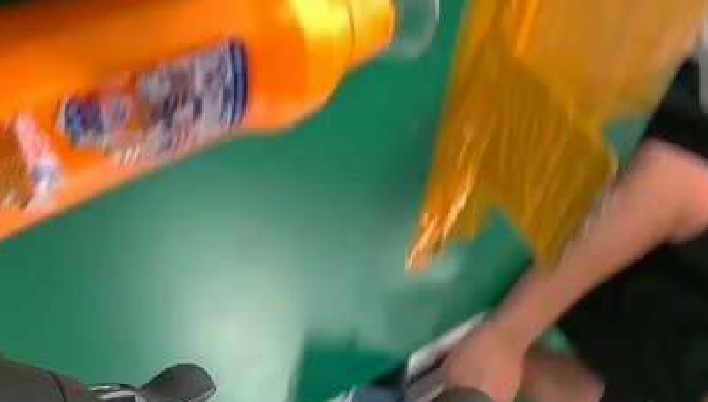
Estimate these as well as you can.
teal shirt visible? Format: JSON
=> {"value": false}
bottle visible? Format: JSON
=> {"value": true}
